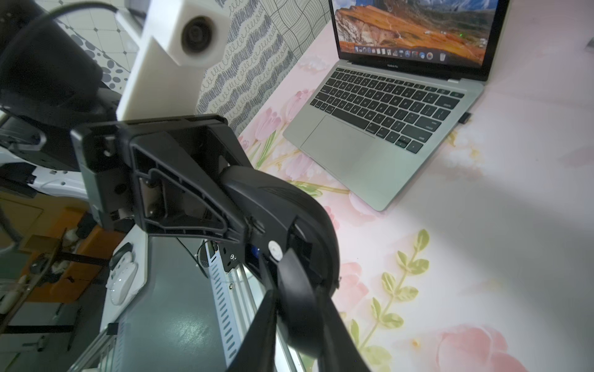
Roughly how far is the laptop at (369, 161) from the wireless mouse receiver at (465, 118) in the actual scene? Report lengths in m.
From the laptop at (369, 161) to the wireless mouse receiver at (465, 118) it is 0.130m.
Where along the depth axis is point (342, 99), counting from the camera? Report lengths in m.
Measured from the camera, point (342, 99) is 0.435m away.
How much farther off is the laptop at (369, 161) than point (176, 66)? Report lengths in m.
The extra depth of the laptop at (369, 161) over point (176, 66) is 0.203m.
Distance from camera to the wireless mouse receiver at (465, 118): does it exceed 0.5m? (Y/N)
N.
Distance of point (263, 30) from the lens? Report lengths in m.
Along the camera's viewing axis, point (263, 30) is 0.603m out.
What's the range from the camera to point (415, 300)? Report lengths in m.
Point (415, 300) sits 0.237m from the camera.
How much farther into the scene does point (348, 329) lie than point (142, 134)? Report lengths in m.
The depth of point (348, 329) minus the depth of point (142, 134) comes out to 0.142m.
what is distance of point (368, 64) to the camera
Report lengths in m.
Point (368, 64) has a depth from the camera of 0.429m.
